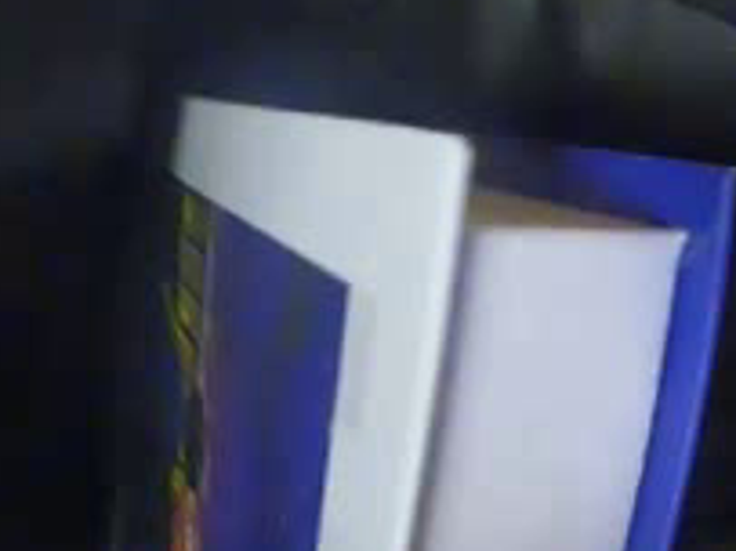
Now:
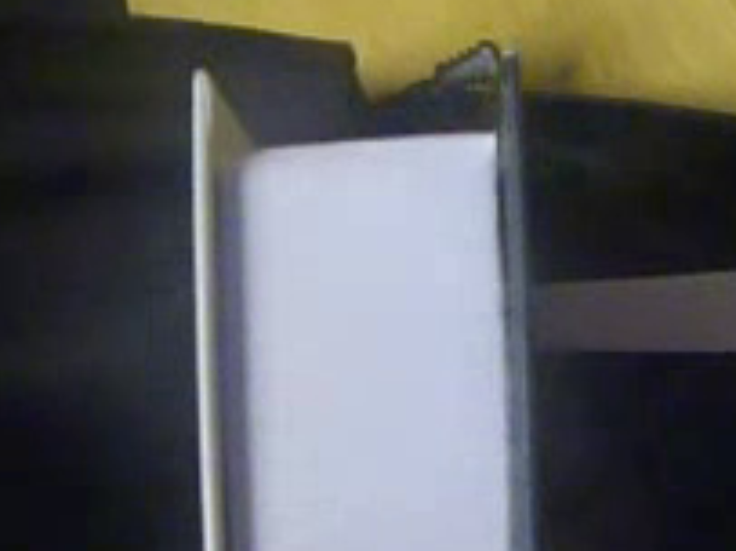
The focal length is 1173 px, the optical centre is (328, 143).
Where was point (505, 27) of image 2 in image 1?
out of view
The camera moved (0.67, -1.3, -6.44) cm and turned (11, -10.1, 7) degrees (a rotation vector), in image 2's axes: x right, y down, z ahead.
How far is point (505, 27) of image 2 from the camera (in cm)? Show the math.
Same point in image 1: out of view, so can't triangulate
Depth by eye ≈ 41.6 cm
